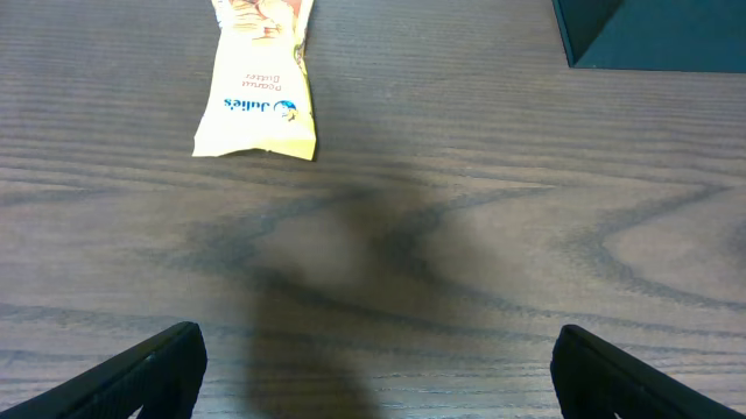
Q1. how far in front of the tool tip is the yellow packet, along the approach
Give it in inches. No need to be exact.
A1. 5 in

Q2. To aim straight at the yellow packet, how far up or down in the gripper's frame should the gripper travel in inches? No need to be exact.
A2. 1 in up

